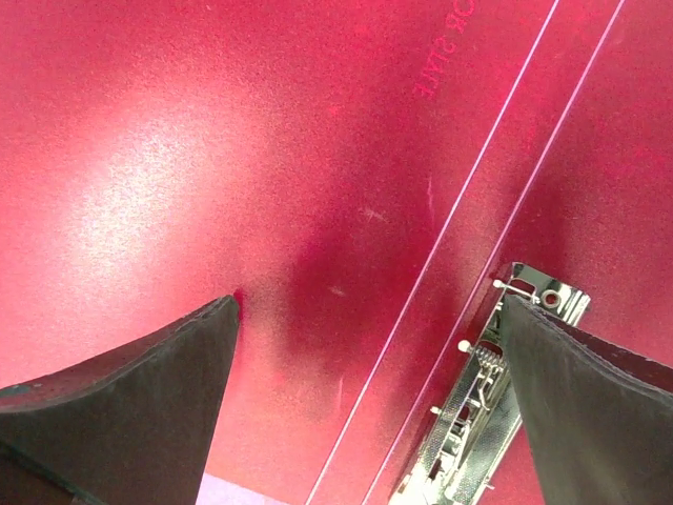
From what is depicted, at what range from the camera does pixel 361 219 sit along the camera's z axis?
0.156m

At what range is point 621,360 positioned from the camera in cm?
8.5

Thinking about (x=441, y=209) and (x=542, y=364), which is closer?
(x=542, y=364)

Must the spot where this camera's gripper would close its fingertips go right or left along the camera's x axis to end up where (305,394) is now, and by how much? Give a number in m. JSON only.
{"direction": "left", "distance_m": 0.021}

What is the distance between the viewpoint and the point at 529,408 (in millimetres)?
120

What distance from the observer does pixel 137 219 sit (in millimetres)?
169

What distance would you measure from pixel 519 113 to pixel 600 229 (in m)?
0.047

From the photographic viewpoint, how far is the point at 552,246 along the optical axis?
146 millimetres

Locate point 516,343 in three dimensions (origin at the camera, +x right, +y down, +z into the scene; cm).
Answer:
(5.3, 2.7, 13.0)

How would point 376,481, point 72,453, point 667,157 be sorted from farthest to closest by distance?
1. point 376,481
2. point 667,157
3. point 72,453

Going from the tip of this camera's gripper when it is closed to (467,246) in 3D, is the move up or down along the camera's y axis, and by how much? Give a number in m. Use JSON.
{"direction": "up", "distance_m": 0.020}

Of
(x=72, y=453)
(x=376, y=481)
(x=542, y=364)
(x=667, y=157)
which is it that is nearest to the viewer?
(x=72, y=453)

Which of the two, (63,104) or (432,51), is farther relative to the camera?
(63,104)

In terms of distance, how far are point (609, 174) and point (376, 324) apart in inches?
3.62

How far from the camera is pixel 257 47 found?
156mm

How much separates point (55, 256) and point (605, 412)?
0.184 m

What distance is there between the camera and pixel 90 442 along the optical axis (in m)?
0.076

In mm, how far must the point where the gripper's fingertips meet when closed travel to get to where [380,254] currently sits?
19

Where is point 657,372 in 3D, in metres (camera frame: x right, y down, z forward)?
(0.059, 0.022, 0.078)

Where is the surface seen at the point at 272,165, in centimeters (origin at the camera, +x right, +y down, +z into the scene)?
(-2.2, -3.0, 15.9)

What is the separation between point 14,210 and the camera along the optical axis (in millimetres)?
177

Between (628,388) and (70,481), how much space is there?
0.295 feet

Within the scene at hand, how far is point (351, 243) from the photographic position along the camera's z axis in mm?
157

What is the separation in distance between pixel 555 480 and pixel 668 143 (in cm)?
11.0

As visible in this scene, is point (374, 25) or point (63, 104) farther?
point (63, 104)

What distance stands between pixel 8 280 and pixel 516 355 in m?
0.185

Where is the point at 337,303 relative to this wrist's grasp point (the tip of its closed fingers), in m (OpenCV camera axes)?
(-0.010, 0.000, 0.011)
